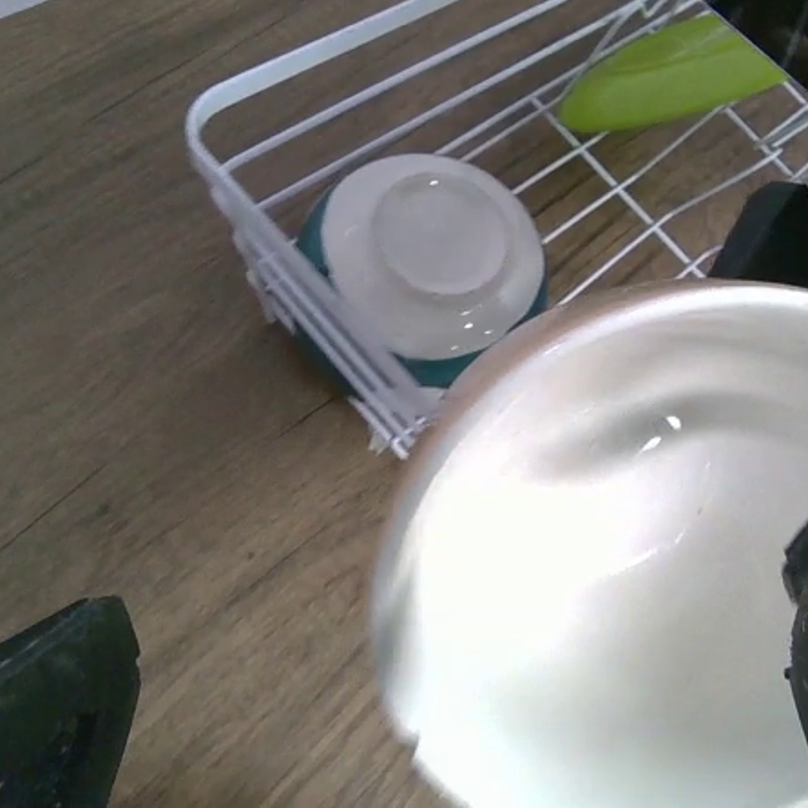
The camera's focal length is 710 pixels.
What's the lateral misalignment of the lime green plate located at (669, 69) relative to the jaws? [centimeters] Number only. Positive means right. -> +9.9
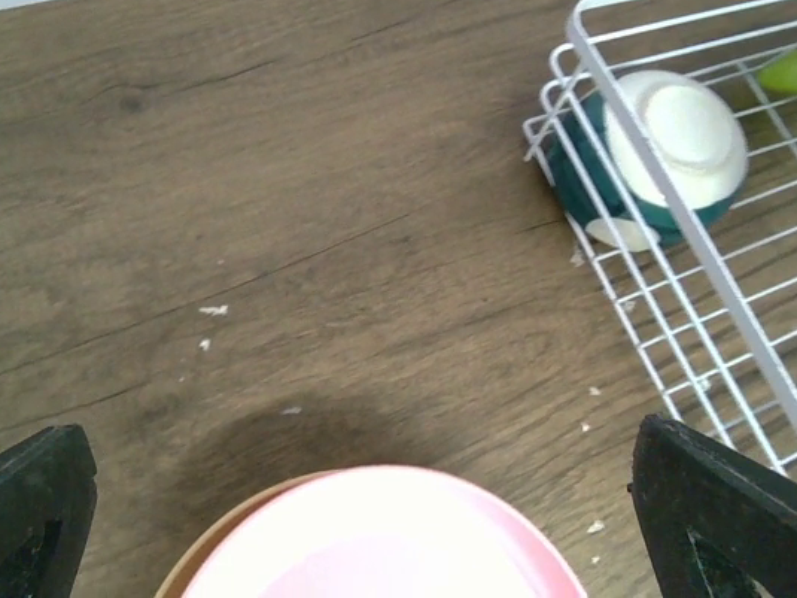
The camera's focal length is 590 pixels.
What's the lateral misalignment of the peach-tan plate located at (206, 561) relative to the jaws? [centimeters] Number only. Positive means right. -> -6.5
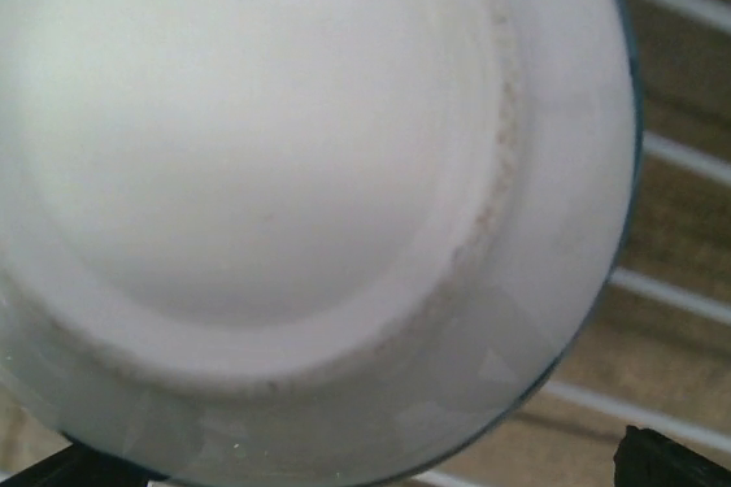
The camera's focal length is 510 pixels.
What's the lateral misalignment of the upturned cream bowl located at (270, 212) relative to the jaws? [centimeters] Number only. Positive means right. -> -1.2
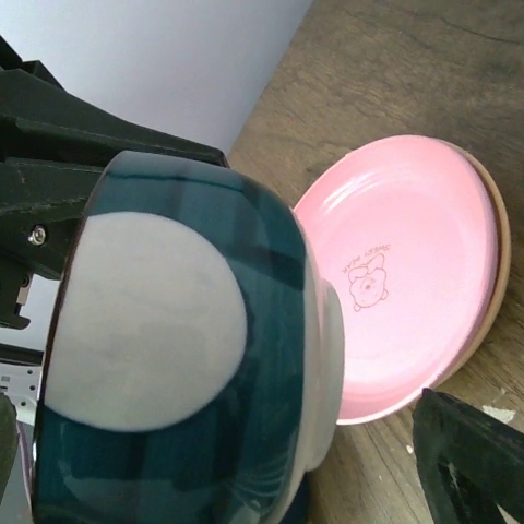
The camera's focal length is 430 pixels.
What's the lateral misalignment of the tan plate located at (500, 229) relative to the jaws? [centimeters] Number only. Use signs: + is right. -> +15.2
